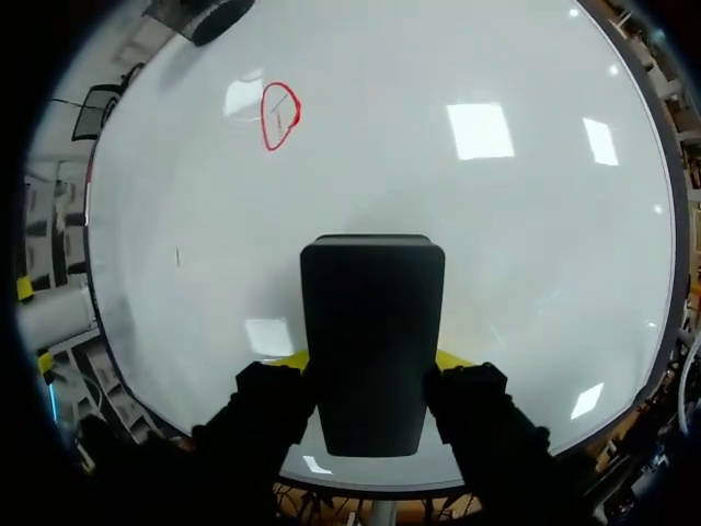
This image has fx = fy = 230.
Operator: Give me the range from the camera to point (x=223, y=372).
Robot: 0.141 m
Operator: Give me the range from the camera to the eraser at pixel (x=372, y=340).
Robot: 0.077 m
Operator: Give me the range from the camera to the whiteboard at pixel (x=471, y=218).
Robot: 0.098 m
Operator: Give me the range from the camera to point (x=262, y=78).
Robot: 0.102 m
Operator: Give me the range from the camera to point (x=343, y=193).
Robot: 0.106 m
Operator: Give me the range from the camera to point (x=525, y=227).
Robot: 0.094 m
